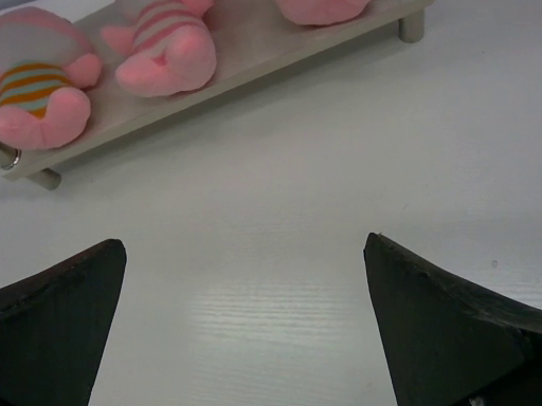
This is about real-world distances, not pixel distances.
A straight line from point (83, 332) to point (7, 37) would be 41.9 centimeters long.
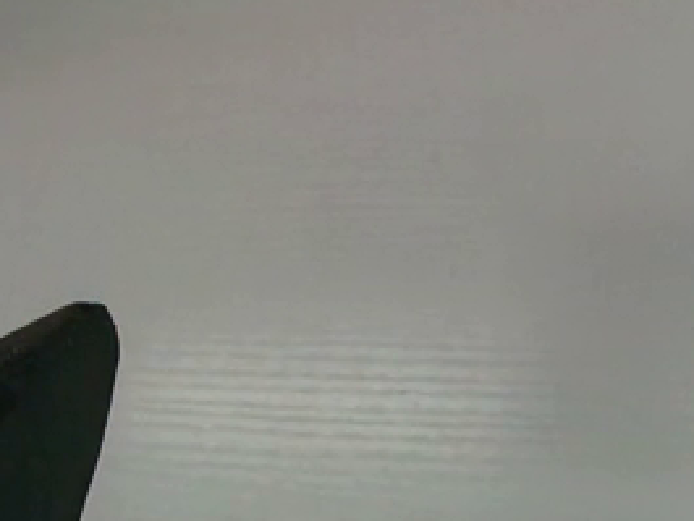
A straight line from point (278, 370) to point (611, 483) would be 11.6 centimeters long.
